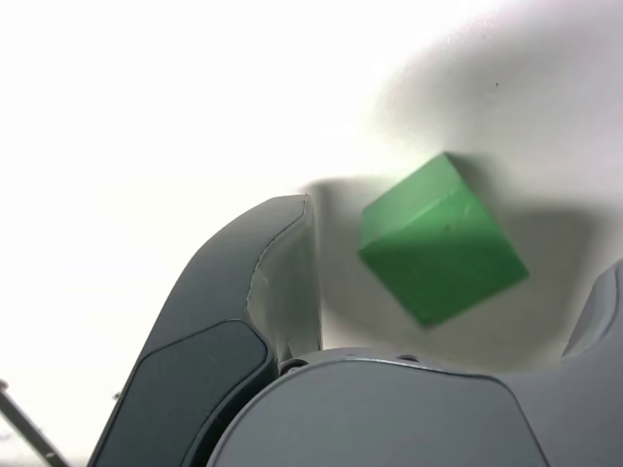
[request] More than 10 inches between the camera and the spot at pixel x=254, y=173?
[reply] No.
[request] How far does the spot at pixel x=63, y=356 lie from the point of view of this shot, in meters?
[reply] Looks like 0.237 meters.
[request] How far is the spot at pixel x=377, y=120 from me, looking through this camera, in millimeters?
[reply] About 144 millimeters from the camera.
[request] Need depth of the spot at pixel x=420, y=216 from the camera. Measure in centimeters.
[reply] Depth: 11.3 centimeters.
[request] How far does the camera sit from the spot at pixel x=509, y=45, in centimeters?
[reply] About 12.6 centimeters from the camera.
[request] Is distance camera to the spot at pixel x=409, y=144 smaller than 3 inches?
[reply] No.
